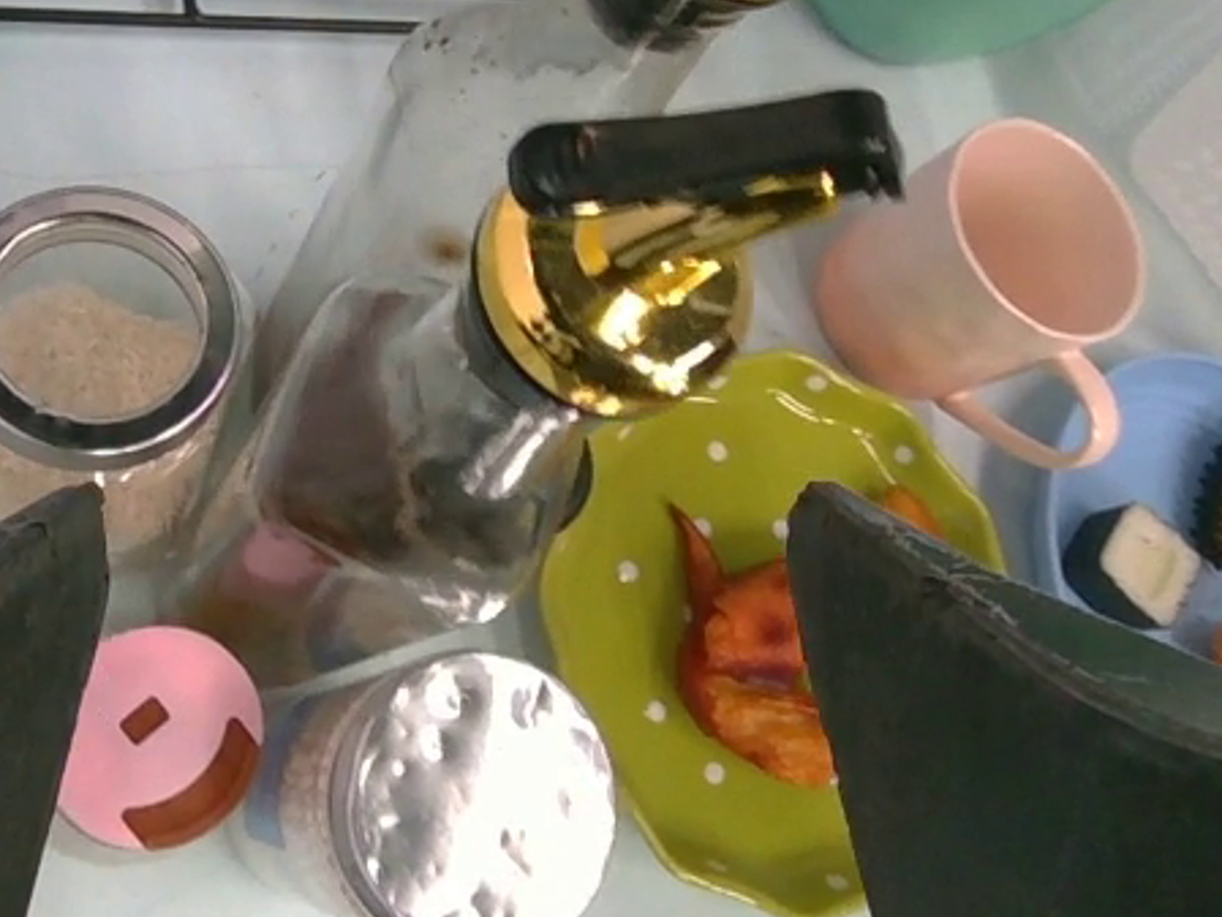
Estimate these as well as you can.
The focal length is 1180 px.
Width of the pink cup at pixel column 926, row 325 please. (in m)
0.095 m.
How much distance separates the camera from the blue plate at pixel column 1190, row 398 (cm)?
51.9 cm.
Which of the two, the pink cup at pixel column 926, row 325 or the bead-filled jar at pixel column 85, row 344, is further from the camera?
The pink cup.
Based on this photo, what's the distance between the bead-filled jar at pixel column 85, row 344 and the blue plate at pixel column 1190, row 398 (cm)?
47.3 cm.
